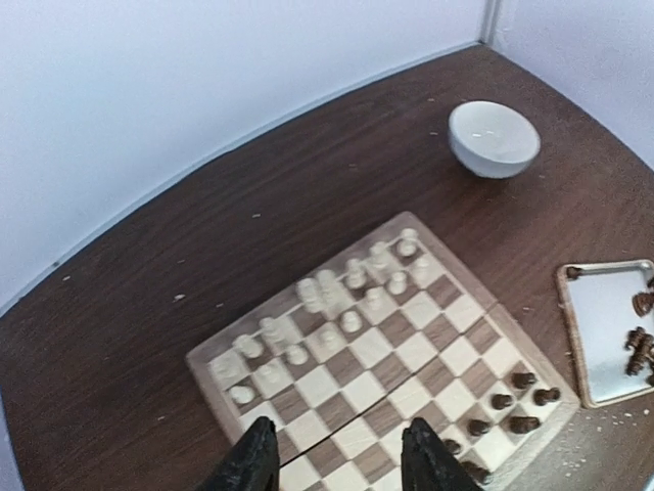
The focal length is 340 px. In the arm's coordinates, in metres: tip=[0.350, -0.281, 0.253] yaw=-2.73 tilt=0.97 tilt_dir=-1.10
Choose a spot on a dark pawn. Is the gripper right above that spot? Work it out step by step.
Dark pawn: at (501, 401)
Going straight down, the gripper lands at: (362, 439)
Gap right in the image: about 0.127 m
Gap up in the image: about 0.023 m
Image right, in the arm's axes = (cos(yaw), sin(yaw)) = (cos(-2.73), sin(-2.73)) = (-0.916, -0.400)
Image up, in the arm's axes = (-sin(yaw), cos(yaw)) = (0.400, -0.916)
Move = gap right * image right + gap up * image up = 0.127 * (-0.916, -0.400) + 0.023 * (0.400, -0.916) = (-0.107, -0.072) m
Goal = tip + move = (0.350, -0.281) + (-0.107, -0.072) = (0.243, -0.353) m
Distance to move = sqrt((-0.107)^2 + (-0.072)^2) = 0.129 m
Lined up (within 0.02 m)? 0.129 >= 0.02, so no
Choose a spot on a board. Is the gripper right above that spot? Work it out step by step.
Board: at (439, 348)
Going straight down, the gripper lands at: (362, 439)
Gap right in the image: about 0.075 m
Gap up in the image: about 0.081 m
Image right, in the arm's axes = (cos(yaw), sin(yaw)) = (cos(-2.73), sin(-2.73)) = (-0.916, -0.400)
Image up, in the arm's axes = (-sin(yaw), cos(yaw)) = (0.400, -0.916)
Move = gap right * image right + gap up * image up = 0.075 * (-0.916, -0.400) + 0.081 * (0.400, -0.916) = (-0.036, -0.104) m
Goal = tip + move = (0.350, -0.281) + (-0.036, -0.104) = (0.314, -0.385) m
Distance to move = sqrt((-0.036)^2 + (-0.104)^2) = 0.110 m
Lined up (within 0.02 m)? 0.110 >= 0.02, so no
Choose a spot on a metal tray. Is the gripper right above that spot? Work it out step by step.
Metal tray: at (598, 309)
Going straight down, the gripper lands at: (362, 439)
Gap right in the image: about 0.289 m
Gap up in the image: about 0.112 m
Image right, in the arm's axes = (cos(yaw), sin(yaw)) = (cos(-2.73), sin(-2.73)) = (-0.916, -0.400)
Image up, in the arm's axes = (-sin(yaw), cos(yaw)) = (0.400, -0.916)
Move = gap right * image right + gap up * image up = 0.289 * (-0.916, -0.400) + 0.112 * (0.400, -0.916) = (-0.220, -0.218) m
Goal = tip + move = (0.350, -0.281) + (-0.220, -0.218) = (0.130, -0.499) m
Distance to move = sqrt((-0.220)^2 + (-0.218)^2) = 0.310 m
Lined up (within 0.02 m)? 0.310 >= 0.02, so no
